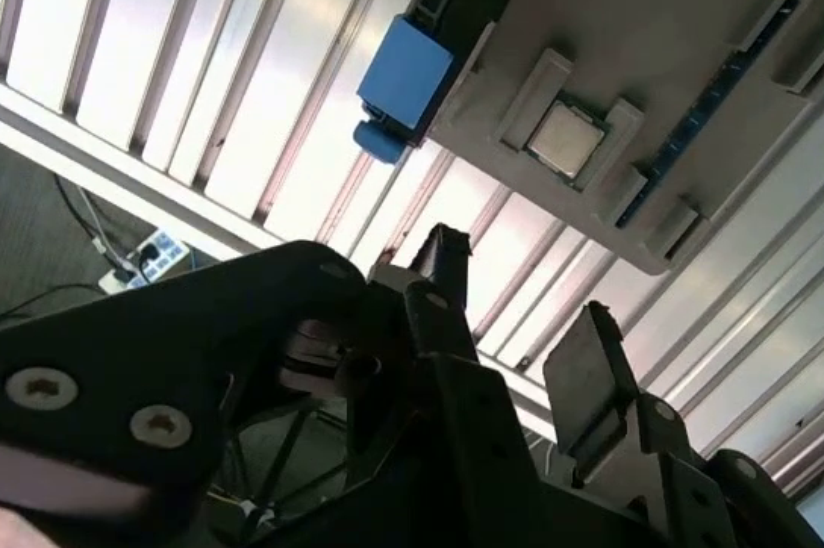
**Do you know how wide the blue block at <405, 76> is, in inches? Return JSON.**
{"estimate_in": 0.8}

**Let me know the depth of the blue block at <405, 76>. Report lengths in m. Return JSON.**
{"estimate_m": 0.183}

